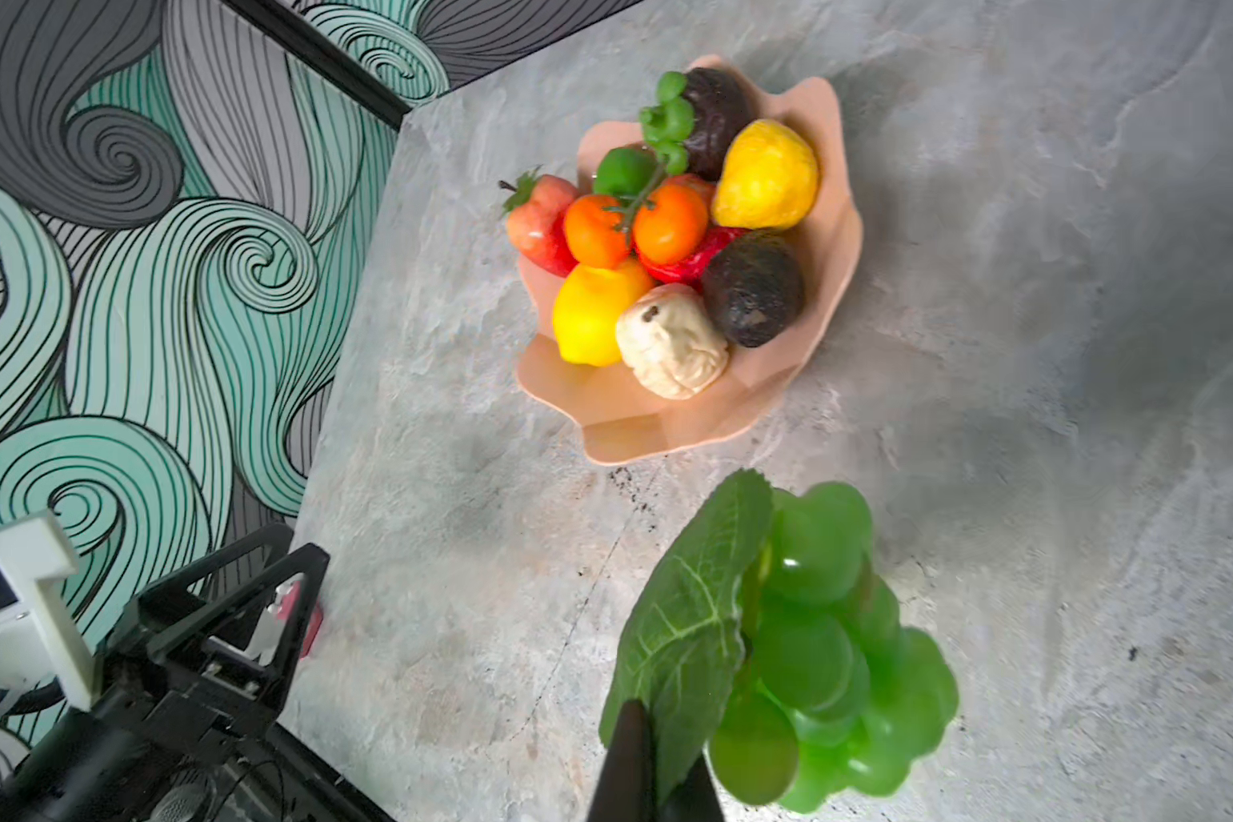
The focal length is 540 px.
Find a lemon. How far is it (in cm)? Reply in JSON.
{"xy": [770, 178], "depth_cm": 29.4}
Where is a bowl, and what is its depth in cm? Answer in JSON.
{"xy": [638, 425], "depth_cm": 35.0}
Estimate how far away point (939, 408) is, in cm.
29.1
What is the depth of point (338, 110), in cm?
71.5
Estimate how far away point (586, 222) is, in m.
0.33
